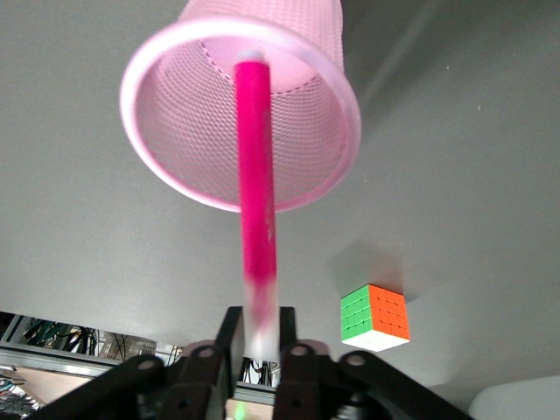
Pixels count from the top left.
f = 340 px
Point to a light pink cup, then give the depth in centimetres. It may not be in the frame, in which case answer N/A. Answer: (175,122), 15.7 centimetres
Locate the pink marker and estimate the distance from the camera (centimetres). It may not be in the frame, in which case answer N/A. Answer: (255,157), 12.8 centimetres
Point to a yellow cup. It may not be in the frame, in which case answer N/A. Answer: N/A
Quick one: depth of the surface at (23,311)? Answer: 61.9 centimetres.
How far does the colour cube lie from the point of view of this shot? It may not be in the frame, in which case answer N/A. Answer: 40.3 centimetres.
